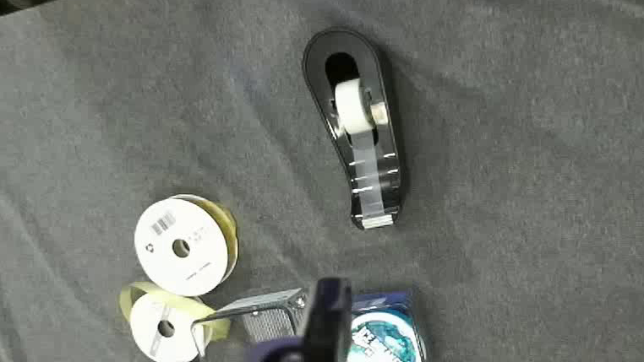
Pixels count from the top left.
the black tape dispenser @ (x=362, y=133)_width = 5.7 cm
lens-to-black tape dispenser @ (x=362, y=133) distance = 51.3 cm
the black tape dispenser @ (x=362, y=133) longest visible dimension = 17.0 cm
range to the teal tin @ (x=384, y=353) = 55.5 cm
